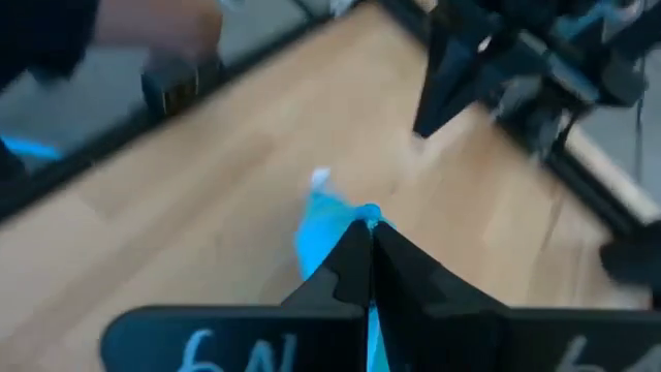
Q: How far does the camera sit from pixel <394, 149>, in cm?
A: I'd say 46.9 centimetres.
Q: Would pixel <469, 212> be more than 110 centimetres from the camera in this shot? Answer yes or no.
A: no
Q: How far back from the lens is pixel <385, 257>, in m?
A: Approximately 0.080 metres.
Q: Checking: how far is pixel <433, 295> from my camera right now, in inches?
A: Roughly 2.4 inches.
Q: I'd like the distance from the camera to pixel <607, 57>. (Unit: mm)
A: Roughly 209 millimetres from the viewpoint.
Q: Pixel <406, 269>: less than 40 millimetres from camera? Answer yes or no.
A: no
